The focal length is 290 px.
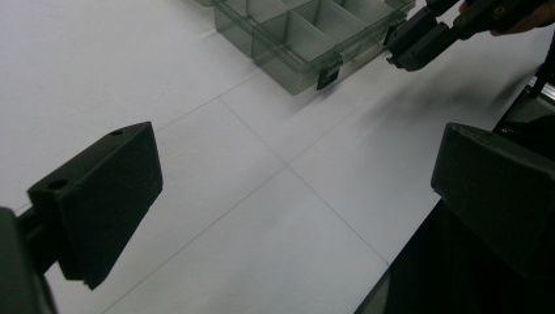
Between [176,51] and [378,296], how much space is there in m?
0.28

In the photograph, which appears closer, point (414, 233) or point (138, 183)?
point (138, 183)

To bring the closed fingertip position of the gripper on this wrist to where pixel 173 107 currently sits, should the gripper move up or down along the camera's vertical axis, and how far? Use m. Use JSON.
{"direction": "up", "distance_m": 0.039}

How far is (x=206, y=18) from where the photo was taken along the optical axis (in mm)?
319

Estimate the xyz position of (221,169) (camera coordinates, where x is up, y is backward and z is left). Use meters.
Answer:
(-0.010, -0.226, 0.044)

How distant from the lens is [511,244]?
66 mm

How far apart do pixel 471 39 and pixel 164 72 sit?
386 mm

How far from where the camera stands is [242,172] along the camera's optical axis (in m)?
0.23

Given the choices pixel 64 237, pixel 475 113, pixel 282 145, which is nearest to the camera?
pixel 64 237

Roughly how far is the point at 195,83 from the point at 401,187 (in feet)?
0.68

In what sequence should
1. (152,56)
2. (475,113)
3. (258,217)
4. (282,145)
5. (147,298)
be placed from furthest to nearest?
1. (475,113)
2. (152,56)
3. (282,145)
4. (258,217)
5. (147,298)

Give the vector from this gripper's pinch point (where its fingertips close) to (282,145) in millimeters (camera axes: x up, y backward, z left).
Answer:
(5, -137, 1)

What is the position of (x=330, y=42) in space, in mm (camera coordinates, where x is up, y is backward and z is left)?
(106, -262, -49)

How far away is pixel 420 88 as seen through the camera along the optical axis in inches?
12.17

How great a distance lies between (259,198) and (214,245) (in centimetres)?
4.8

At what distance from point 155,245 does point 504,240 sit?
0.614 feet

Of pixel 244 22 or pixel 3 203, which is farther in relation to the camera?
pixel 244 22

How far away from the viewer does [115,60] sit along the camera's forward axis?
0.27 meters

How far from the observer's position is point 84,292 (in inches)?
6.71

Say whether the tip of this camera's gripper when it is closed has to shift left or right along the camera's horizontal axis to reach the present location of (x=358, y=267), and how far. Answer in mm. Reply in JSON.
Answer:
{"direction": "right", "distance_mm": 52}

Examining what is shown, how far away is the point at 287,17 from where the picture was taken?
0.28 metres

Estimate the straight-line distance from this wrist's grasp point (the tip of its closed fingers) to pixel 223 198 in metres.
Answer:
0.12

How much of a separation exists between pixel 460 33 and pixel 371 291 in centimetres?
19.9

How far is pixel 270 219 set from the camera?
0.21 m

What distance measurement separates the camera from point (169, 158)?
0.735 ft

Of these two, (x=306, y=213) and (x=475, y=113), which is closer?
(x=306, y=213)

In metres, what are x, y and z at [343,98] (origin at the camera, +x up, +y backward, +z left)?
(0.058, -0.284, -0.066)
